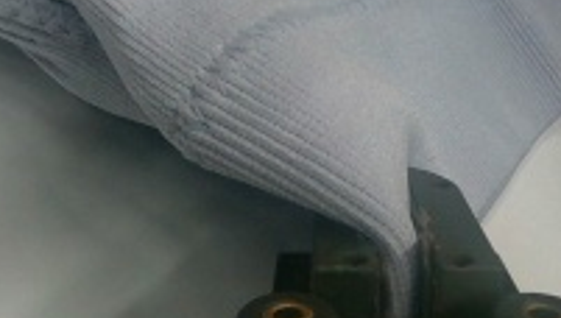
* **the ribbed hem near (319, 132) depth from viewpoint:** 9.2 centimetres
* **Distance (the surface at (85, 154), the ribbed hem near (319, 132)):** 6.3 centimetres
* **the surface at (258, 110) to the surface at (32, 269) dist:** 5.9 centimetres
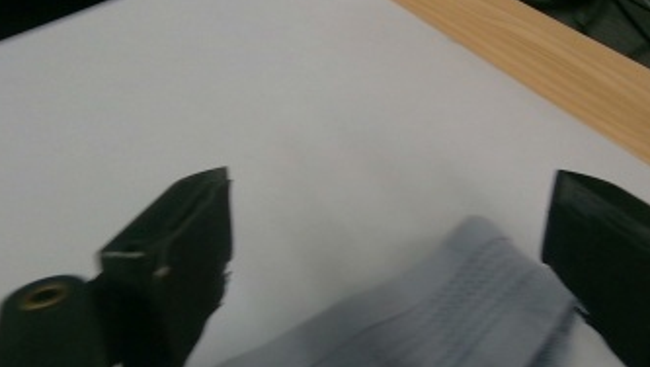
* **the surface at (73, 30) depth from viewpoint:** 30.2 centimetres
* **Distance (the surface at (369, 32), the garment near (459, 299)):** 19.8 centimetres
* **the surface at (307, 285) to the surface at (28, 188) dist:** 15.5 centimetres
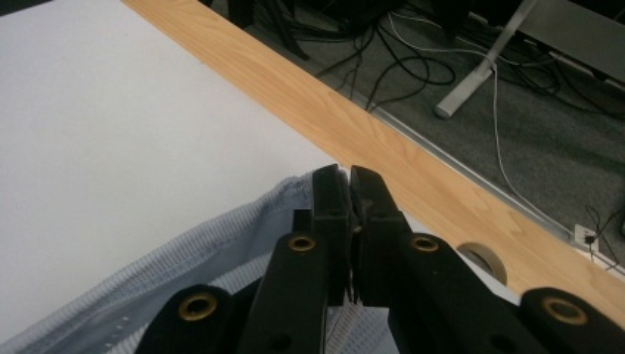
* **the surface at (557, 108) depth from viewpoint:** 150.0 centimetres
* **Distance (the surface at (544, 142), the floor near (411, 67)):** 65.8 centimetres
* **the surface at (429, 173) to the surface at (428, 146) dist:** 95.8 centimetres
